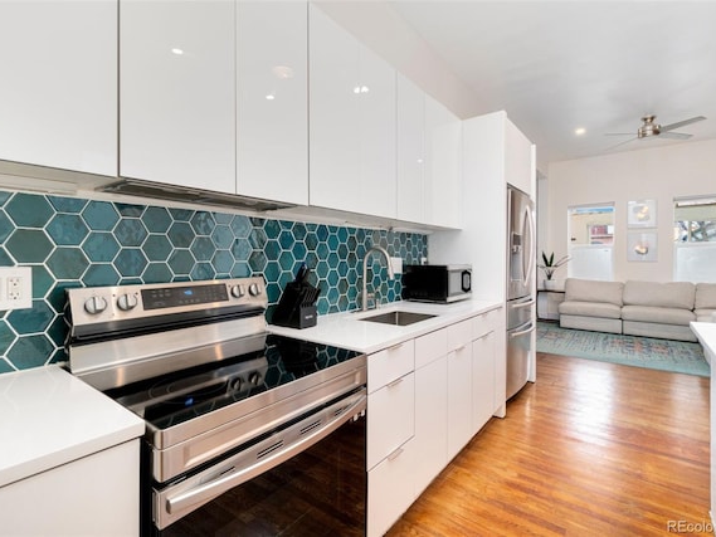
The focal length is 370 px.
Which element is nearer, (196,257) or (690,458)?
(196,257)

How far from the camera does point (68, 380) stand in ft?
3.25

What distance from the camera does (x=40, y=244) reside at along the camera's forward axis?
1.08m

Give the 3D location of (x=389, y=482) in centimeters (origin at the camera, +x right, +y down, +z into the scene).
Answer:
(13, 89, 153)

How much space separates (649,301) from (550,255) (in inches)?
67.7

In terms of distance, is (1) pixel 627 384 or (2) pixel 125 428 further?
(1) pixel 627 384

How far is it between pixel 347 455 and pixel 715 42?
14.2 ft

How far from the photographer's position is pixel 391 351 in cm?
151

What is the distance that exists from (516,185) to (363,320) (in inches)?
75.1

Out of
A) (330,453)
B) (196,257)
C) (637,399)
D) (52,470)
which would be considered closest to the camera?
(52,470)

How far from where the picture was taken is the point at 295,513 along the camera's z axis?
1.08m

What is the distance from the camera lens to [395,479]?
1.57 metres

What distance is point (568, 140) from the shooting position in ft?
18.7

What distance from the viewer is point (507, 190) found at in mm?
2843

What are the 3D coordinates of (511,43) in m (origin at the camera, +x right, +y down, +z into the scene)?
(1.28, -1.89, 3.13)

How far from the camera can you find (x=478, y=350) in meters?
2.40

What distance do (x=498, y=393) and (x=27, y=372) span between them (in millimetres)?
2716

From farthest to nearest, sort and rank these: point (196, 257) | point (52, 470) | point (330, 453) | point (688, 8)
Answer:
1. point (688, 8)
2. point (196, 257)
3. point (330, 453)
4. point (52, 470)

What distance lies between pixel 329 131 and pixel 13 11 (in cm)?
105

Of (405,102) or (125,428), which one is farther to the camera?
(405,102)

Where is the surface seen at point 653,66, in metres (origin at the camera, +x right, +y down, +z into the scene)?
(2.73, -1.88, 3.50)

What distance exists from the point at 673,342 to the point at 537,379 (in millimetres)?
2837

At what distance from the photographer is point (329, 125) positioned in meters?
1.62
